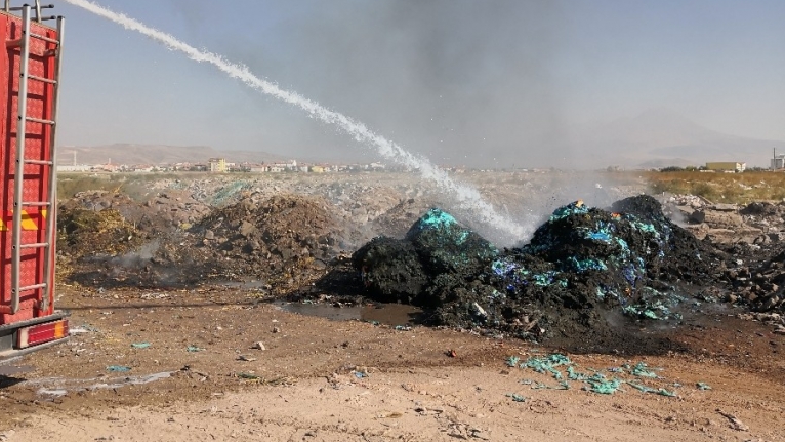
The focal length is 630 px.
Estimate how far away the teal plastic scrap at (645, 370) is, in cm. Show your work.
Endpoints: (630, 371), (658, 376)
Real span ≈ 32.4 cm
Apparent span = √((658 - 630)² + (376 - 371)²) = 28 px
Distance = focal length × real span / apparent span = 630 × 32.4 / 28 = 729.0 cm
